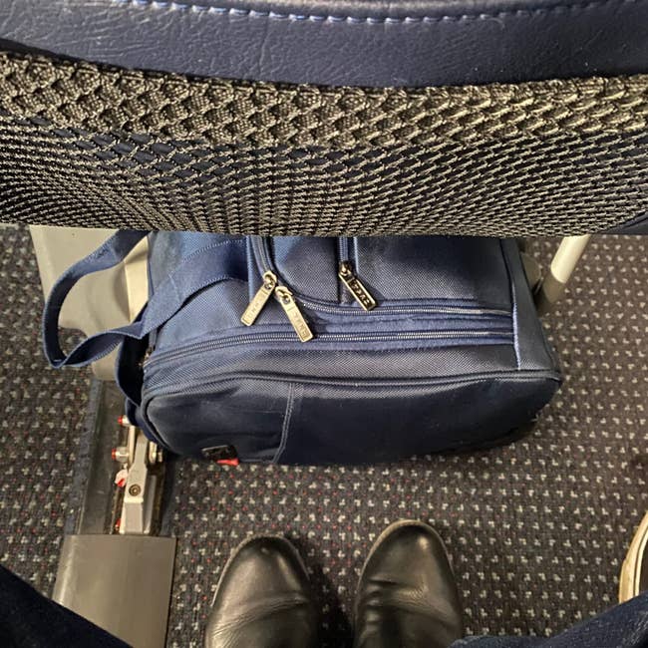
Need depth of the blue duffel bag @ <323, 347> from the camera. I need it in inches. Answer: 32.4 in
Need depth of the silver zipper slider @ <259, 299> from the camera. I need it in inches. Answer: 31.9 in
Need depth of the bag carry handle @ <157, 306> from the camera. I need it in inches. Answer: 33.9 in
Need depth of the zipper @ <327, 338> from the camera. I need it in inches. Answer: 32.3 in
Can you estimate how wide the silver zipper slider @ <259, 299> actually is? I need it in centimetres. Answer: 1.2 cm
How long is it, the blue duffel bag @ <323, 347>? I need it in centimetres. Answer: 43.7 cm
